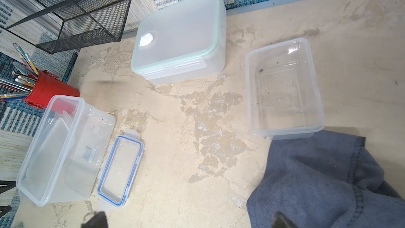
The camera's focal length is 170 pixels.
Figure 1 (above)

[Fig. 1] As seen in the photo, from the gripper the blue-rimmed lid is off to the left.
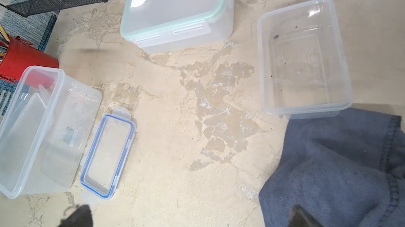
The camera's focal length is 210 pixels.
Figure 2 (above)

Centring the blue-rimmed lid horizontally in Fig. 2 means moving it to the right.
